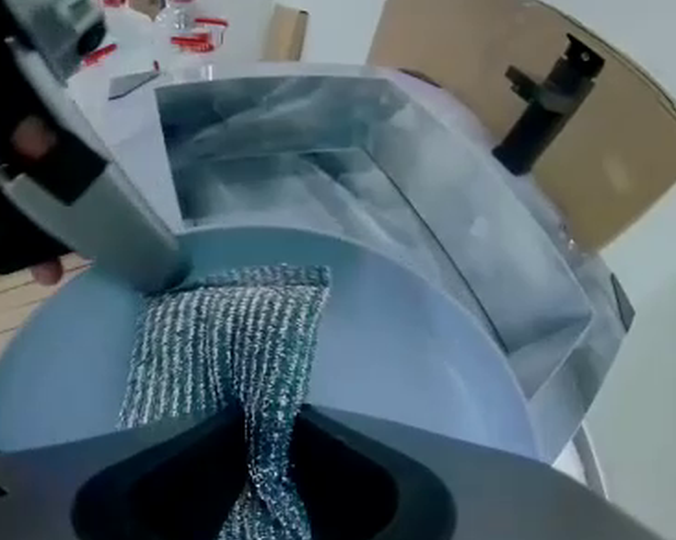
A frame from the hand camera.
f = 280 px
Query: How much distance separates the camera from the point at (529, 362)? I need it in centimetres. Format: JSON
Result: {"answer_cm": 25.9}
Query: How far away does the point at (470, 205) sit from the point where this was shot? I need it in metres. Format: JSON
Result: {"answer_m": 0.349}
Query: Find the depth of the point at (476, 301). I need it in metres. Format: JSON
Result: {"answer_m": 0.376}
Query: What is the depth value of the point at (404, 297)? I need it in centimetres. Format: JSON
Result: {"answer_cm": 14.4}
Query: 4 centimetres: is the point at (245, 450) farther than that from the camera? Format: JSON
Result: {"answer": true}
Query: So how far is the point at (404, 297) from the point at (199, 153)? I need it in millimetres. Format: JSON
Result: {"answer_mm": 339}
